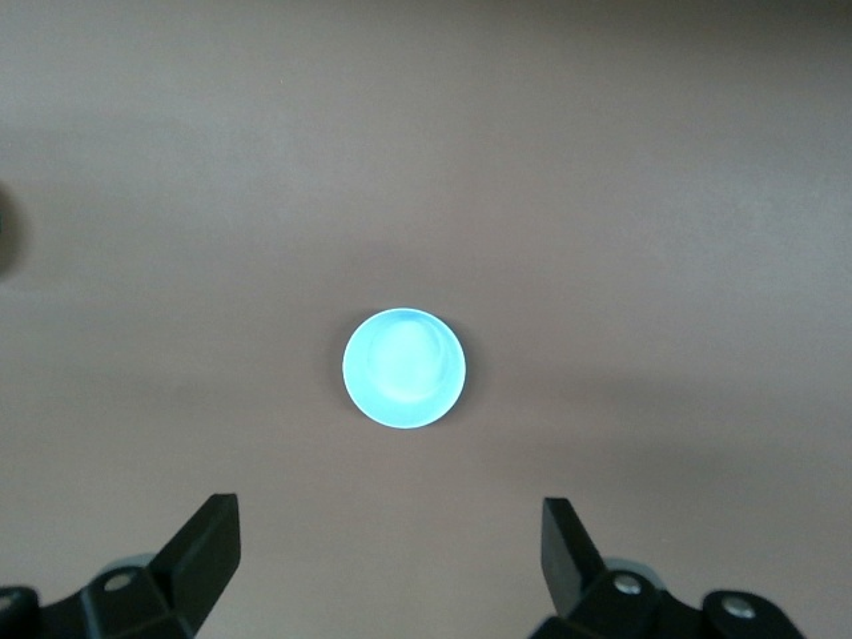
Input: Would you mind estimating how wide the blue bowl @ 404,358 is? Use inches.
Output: I'd say 4.9 in.
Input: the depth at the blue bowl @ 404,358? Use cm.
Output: Around 54.2 cm.
